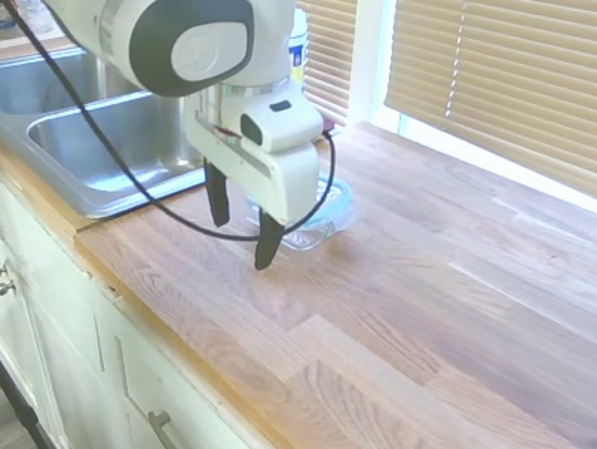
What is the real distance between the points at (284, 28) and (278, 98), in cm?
6.4
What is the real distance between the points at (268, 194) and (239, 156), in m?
0.05
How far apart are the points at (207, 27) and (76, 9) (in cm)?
12.9
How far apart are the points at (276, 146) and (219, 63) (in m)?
0.09
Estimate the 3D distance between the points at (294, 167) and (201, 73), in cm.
12.6
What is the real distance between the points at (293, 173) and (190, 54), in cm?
14.7
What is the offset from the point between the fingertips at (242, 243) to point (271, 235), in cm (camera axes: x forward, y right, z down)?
-6.8, 3.1, -1.4
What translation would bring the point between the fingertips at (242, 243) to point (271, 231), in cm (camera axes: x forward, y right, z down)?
-7.4, 3.1, -1.9
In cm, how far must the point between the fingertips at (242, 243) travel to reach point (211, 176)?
8.6
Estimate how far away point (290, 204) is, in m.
0.54
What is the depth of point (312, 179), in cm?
54.5
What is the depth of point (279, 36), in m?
0.51
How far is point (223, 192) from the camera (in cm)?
68.4
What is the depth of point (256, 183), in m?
0.58
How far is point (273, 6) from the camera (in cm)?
48.9
